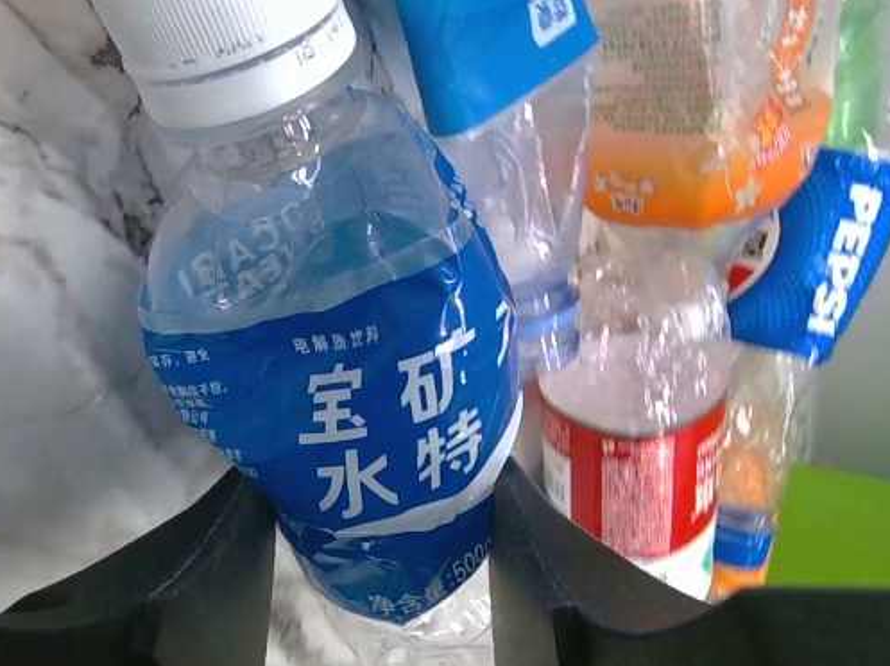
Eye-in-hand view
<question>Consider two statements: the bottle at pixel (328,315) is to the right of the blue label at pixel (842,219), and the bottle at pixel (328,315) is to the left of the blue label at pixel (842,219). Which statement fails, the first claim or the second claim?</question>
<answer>The first claim</answer>
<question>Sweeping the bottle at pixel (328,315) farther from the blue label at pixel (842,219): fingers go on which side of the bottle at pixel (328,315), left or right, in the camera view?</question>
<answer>Right</answer>
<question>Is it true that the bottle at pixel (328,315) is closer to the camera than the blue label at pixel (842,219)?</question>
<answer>Yes</answer>
